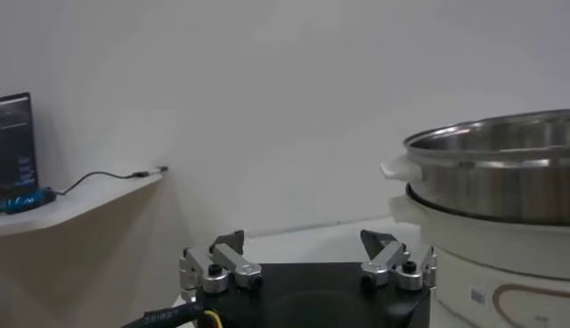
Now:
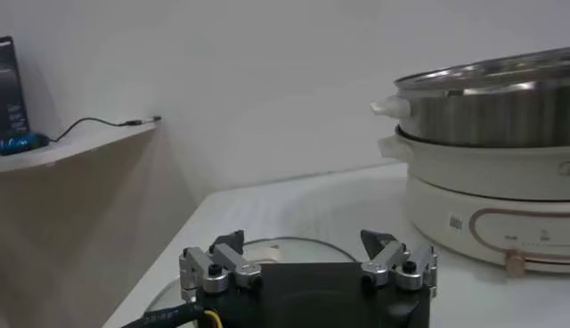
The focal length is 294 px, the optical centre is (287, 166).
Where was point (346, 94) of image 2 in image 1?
[352, 145]
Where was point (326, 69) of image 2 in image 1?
[331, 121]
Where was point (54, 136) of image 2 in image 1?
[62, 189]
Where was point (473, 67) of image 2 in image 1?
[480, 123]
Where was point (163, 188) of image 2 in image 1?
[167, 239]
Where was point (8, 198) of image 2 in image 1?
[9, 249]
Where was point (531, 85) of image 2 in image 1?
[545, 162]
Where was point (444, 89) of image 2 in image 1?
[455, 159]
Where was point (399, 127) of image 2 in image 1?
[409, 186]
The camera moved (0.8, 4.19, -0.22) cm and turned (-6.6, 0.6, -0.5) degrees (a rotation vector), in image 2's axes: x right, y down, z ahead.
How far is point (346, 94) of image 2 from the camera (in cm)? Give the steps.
In image 1: (352, 145)
Lens distortion: small
Without the rotation = (352, 145) rotated by (6.6, -0.6, 0.5) degrees = (350, 111)
Disparity in y = 111 - 94 = 17 px
Pixels from centre = 111 - 166 = -55 px
Depth = (focal length * move down - pixels from centre * move ahead) / disparity = (294 * 4.19 - (-55) * (-0.22)) / 17 = (1231.86 - 12.1) / 17 = 1219.76 / 17 = 71.8 cm
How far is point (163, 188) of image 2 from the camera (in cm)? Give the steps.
In image 1: (167, 239)
Lens distortion: small
Without the rotation = (167, 239) rotated by (6.6, -0.6, 0.5) degrees = (166, 203)
Disparity in y = 203 - 188 = 15 px
Pixels from centre = 203 - 166 = 37 px
Depth = (focal length * move down - pixels from centre * move ahead) / disparity = (294 * 4.19 - 37 * (-0.22)) / 15 = (1231.86 - (-8.14)) / 15 = 1240 / 15 = 82.7 cm
